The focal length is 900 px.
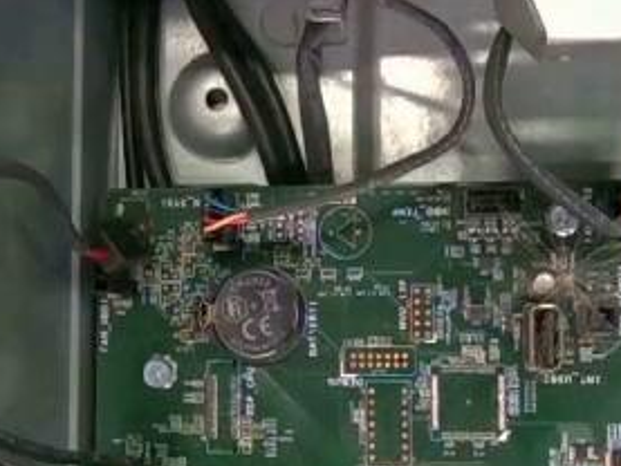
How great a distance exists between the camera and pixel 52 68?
20.3 centimetres

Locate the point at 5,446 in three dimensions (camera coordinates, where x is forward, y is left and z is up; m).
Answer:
(0.147, 0.049, -0.035)

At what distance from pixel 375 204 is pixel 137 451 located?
8.1 cm

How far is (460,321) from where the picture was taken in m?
0.202

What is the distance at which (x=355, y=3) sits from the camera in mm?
227

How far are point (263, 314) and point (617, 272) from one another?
81 mm

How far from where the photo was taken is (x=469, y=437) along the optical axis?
0.656ft

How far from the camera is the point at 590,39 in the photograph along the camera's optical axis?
0.405 ft

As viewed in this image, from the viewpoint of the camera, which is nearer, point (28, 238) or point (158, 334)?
point (28, 238)

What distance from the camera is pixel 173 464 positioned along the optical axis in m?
0.210

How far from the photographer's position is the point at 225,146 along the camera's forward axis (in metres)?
0.230

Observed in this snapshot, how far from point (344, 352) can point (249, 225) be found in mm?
37

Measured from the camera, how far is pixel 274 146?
223mm

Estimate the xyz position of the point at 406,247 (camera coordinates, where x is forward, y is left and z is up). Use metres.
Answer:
(0.206, -0.022, -0.003)

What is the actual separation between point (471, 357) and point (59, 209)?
0.311ft

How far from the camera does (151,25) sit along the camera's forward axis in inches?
9.27

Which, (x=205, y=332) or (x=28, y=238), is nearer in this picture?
(x=28, y=238)

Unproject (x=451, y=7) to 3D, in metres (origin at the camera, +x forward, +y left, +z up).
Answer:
(0.222, -0.035, 0.056)

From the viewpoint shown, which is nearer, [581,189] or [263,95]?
[581,189]
